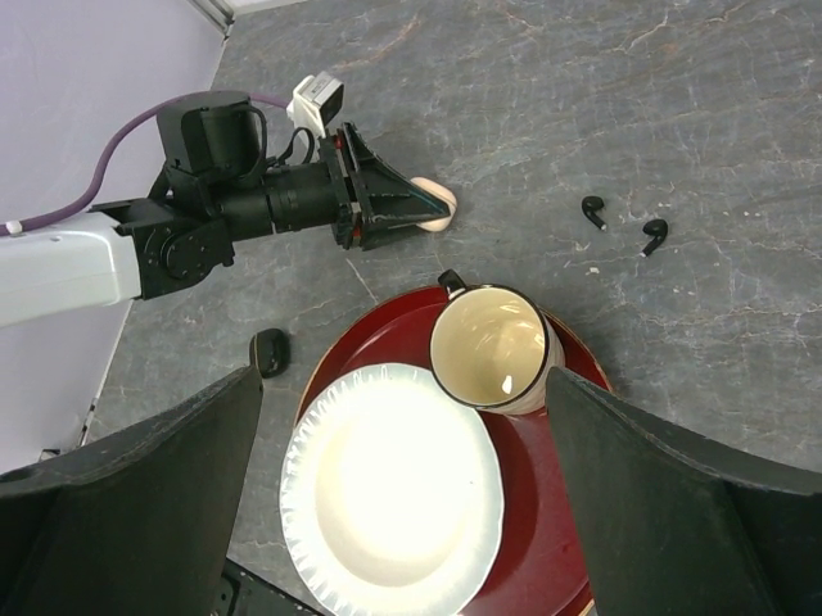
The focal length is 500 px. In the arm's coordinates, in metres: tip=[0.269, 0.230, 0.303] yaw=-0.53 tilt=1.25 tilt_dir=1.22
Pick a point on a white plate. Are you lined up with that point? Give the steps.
White plate: pixel (392, 484)
Spot straight below the gripper: (575, 443)
Error right in the image ≈ -0.156 m
Error up in the image ≈ -0.029 m
Image right, in the arm's axes = (cos(yaw), sin(yaw)) = (cos(-0.53), sin(-0.53)) = (0.863, -0.506)
Image up, in the arm's axes = (-sin(yaw), cos(yaw)) = (0.506, 0.863)
Move = error right × image right + error up × image up = -0.156 × (0.863, -0.506) + (-0.029) × (0.506, 0.863) = (-0.149, 0.054) m
New position = tip + move = (0.269, 0.230) + (-0.149, 0.054) = (0.120, 0.284) m
Distance to move = √((-0.149)² + 0.054²) = 0.158 m
Lined up (within 0.02 m)? 0.158 ≥ 0.02, so no
